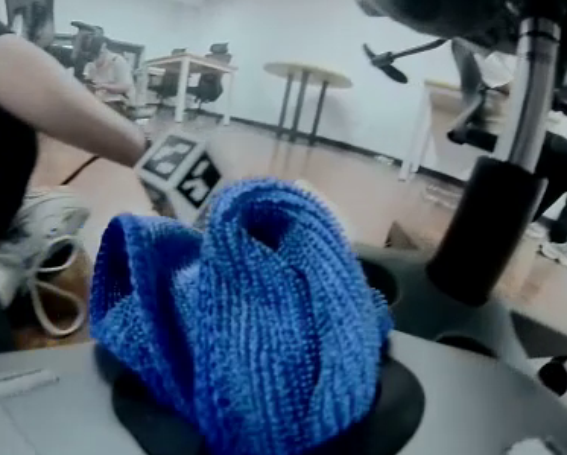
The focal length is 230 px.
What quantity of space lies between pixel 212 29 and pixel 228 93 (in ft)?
4.552

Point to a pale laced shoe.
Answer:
[43, 248]

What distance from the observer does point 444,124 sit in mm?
1881

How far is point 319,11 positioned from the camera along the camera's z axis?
84.16 inches

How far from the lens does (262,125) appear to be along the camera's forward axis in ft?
9.347

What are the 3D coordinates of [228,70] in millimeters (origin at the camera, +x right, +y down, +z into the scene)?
(-726, -2067, 2570)

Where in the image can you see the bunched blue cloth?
[250, 303]

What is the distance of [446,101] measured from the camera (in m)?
1.391

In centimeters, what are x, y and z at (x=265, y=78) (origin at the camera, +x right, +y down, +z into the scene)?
(-23.9, -200.4, 269.6)

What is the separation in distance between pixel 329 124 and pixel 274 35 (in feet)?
4.972

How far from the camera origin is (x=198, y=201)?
0.233m

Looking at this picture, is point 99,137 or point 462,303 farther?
point 99,137

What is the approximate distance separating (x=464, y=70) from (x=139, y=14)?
15.612 feet

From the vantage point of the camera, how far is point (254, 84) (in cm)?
278.6

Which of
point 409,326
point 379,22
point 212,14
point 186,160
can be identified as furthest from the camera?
point 212,14

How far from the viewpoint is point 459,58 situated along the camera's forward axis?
931 mm

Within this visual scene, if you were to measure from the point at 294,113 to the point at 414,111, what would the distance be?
135.4 centimetres

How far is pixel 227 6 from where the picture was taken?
2.641m

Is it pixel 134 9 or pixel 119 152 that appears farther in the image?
pixel 134 9
